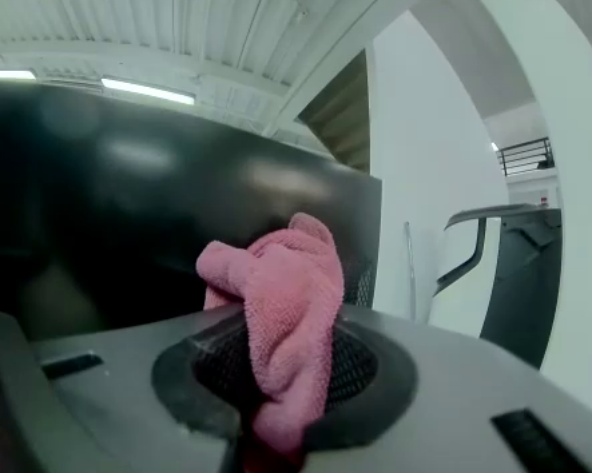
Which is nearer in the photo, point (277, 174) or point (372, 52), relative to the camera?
point (277, 174)

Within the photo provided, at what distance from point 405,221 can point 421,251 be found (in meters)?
0.263

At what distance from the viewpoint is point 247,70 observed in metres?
1.733

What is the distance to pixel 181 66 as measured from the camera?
1452mm

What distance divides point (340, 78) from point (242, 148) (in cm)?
215.3

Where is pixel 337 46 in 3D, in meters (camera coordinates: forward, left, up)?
(1.144, -0.355, 1.478)

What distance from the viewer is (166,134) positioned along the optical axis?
0.098m

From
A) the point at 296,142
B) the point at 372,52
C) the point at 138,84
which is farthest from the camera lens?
the point at 296,142

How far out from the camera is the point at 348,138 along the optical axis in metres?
2.390

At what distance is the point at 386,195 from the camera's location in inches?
42.38

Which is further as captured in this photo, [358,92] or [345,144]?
[345,144]

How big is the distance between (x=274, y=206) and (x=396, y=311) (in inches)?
50.22

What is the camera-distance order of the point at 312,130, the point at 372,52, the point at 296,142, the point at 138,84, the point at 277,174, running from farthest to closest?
1. the point at 296,142
2. the point at 312,130
3. the point at 138,84
4. the point at 372,52
5. the point at 277,174

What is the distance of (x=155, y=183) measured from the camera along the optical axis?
3.98 inches

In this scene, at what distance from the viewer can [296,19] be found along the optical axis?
106.8 cm

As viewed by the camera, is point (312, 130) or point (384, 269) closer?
point (384, 269)

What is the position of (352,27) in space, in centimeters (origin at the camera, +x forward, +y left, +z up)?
(95.1, -43.7, 147.1)

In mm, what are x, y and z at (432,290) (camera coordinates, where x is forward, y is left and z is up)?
(1140, -840, -361)

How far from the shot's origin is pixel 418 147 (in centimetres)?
121.8

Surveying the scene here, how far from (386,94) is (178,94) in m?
2.142

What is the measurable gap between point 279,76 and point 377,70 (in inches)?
51.04

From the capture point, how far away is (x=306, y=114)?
227.8 cm
